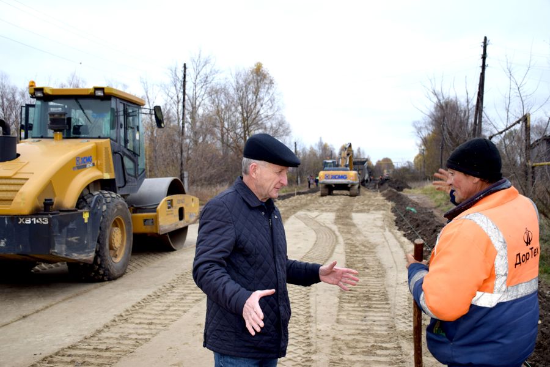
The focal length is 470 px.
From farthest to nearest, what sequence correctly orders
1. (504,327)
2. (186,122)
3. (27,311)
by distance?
(186,122), (27,311), (504,327)

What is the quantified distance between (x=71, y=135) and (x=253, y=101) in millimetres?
33166

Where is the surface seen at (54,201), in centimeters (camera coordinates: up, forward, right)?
(-23, 596, -279)

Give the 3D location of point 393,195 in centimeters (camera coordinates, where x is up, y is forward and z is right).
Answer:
(-67, 2636, 661)

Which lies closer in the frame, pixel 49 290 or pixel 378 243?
pixel 49 290

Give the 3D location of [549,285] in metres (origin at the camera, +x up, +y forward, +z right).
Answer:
(-1.33, 6.18, 3.60)

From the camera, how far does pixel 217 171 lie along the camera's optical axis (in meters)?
31.6

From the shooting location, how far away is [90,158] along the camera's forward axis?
6984 millimetres

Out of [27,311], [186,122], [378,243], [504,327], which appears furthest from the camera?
[186,122]

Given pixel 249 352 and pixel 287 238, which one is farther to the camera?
pixel 287 238

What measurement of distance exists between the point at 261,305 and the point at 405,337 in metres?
2.88

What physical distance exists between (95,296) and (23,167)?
6.30 ft

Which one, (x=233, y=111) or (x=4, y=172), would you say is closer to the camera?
(x=4, y=172)

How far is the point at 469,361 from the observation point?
7.02 ft

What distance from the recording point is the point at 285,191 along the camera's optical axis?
120 feet

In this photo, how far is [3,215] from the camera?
221 inches

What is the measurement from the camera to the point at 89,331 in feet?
16.4

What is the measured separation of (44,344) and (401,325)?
3680mm

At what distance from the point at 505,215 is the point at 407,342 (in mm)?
2863

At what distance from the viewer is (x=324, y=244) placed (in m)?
10.4

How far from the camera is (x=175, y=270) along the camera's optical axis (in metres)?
7.92

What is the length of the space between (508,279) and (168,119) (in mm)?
33344

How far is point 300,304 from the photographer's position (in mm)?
5898
